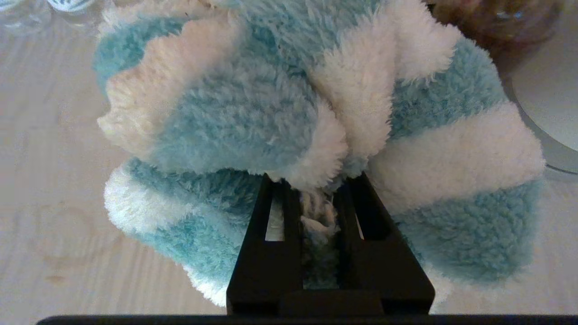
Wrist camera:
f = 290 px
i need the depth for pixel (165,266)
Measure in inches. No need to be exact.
Maybe 10 in.

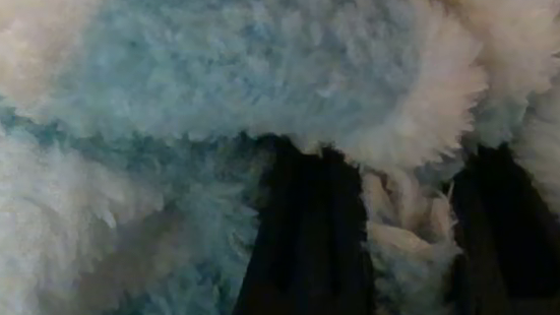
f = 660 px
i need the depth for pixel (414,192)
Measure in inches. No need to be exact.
Maybe 4 in.

